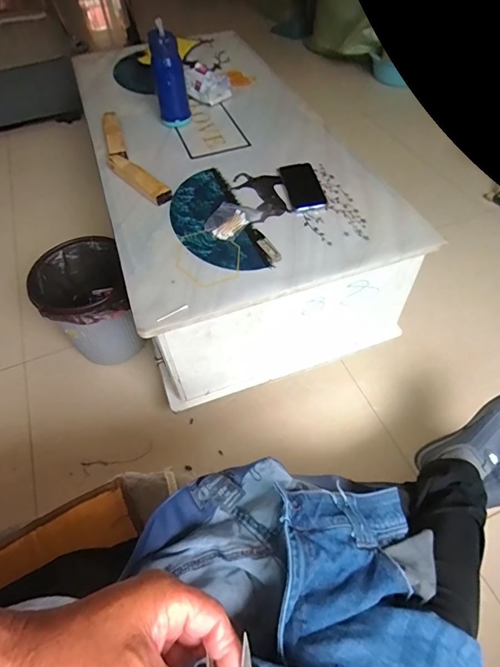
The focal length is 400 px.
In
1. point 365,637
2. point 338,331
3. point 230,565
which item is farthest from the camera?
point 338,331

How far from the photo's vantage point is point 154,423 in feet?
3.18

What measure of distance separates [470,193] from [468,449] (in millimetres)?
1168

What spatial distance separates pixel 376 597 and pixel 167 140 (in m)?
1.06

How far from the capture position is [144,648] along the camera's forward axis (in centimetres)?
22.9

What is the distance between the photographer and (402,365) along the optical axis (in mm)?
1090

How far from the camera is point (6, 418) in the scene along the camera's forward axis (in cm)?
101.9

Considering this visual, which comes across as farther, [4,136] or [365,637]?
[4,136]

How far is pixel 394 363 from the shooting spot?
109.4cm

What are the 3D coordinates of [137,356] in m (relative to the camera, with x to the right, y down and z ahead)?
(-0.315, 0.064, 1.106)

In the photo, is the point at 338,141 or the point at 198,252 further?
the point at 338,141

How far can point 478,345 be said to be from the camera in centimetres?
113.2

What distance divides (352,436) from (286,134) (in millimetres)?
804

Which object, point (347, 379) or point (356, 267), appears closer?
point (356, 267)

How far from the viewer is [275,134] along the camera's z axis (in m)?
1.05

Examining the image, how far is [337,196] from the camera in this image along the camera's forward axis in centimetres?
86.4

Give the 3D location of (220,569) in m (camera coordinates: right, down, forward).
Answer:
(-0.029, 0.236, 0.397)

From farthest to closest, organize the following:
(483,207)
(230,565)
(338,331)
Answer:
(483,207), (338,331), (230,565)

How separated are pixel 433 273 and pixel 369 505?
987 millimetres

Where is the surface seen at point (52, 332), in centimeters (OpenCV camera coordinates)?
(-57.3, -0.4, 115.1)

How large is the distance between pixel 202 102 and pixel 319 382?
2.823 feet

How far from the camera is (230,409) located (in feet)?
3.33

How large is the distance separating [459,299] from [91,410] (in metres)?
1.12
